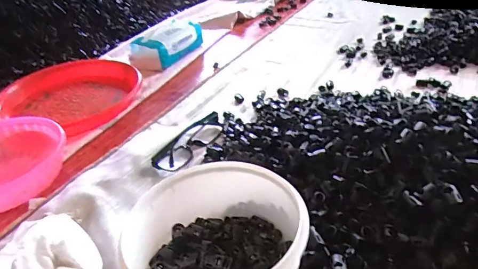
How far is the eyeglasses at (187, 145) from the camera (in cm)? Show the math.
Edge pixels: (153, 167), (218, 115)
Real size ≈ 12.2 cm
Size in the image = √((218 − 153)² + (167 − 115)²) = 83 px
Focal length ≈ 380 px
Depth = focal length × real size / size in the image = 380 × 12.2 / 83 = 55.9 cm
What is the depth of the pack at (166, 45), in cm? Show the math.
Edge pixels: (131, 64), (201, 28)
Real size ≈ 17.5 cm
Size in the image = √((201 − 131)² + (64 − 28)²) = 79 px
Depth = focal length × real size / size in the image = 380 × 17.5 / 79 = 84.2 cm
